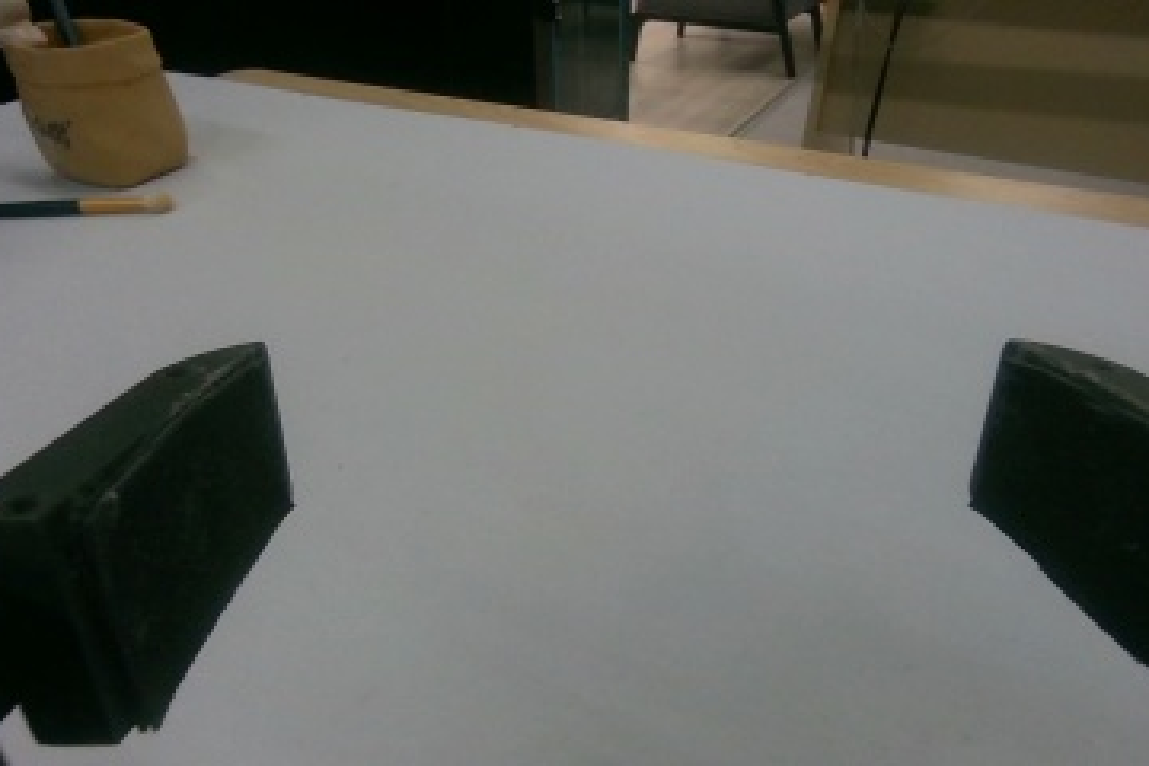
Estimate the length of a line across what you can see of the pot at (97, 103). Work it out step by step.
Actual size: about 8.0 cm
Edge pixels: (28, 130), (163, 81)
Apparent size = sqrt((163 - 28)^2 + (130 - 81)^2) = 144 px
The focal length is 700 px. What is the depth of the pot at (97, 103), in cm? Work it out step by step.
Depth = focal length * actual size / apparent size = 700 * 8.0 / 144 = 38.9 cm
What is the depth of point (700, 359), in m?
0.262
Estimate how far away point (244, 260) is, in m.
0.333
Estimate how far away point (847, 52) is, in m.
1.405
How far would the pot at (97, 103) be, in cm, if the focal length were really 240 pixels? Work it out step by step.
Depth = focal length * actual size / apparent size = 240 * 8.0 / 144 = 13.3 cm
